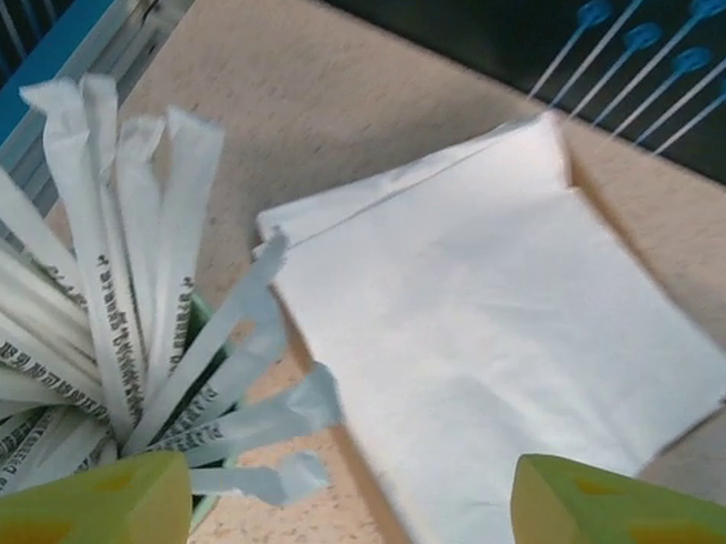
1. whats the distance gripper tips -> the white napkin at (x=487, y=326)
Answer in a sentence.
Measured from the fingertips, the white napkin at (x=487, y=326) is 256 millimeters away.
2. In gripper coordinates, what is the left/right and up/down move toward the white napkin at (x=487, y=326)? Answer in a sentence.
The sideways and vertical offset from the gripper's axis to the white napkin at (x=487, y=326) is 76 millimeters to the right and 112 millimeters down.
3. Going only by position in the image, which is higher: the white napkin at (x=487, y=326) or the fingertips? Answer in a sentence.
The white napkin at (x=487, y=326) is higher in the image.
